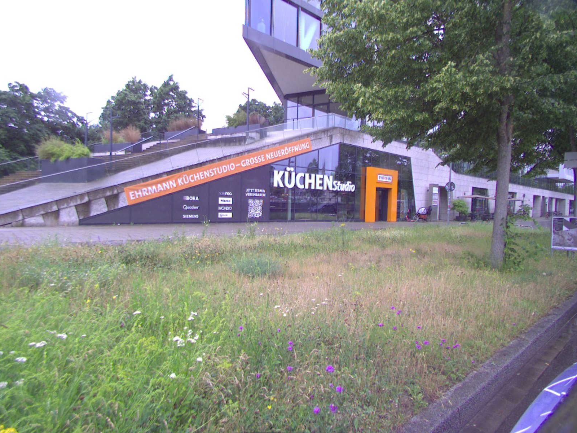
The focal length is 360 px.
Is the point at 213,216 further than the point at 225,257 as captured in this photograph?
Yes

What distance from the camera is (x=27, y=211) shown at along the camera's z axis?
526 inches

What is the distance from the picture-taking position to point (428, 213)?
32220mm

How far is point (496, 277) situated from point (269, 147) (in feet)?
52.6

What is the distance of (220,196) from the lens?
18892 millimetres

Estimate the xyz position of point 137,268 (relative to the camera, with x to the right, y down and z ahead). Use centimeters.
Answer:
(-252, 84, 586)

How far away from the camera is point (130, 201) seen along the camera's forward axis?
15.9m

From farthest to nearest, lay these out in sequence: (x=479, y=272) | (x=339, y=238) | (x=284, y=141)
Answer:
1. (x=284, y=141)
2. (x=339, y=238)
3. (x=479, y=272)

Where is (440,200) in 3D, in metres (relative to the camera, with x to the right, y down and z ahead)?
(16.50, -1.66, 39.96)

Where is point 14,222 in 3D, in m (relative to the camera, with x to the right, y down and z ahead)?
(-10.50, 0.23, 13.12)

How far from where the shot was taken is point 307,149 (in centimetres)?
2282

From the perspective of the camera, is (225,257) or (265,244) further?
(265,244)

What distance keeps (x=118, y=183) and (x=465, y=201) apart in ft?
109

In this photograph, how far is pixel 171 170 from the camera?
1711cm

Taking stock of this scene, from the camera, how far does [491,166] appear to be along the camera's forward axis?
1791cm

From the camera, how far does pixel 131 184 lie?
1584 cm

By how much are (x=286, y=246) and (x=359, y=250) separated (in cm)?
196

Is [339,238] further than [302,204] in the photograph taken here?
No

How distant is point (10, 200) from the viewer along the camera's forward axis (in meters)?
13.4

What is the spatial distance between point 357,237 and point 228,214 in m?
8.83

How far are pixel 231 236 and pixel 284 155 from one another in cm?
1181

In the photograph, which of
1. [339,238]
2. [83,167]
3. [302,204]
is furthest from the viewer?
[302,204]

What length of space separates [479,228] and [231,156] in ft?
43.3
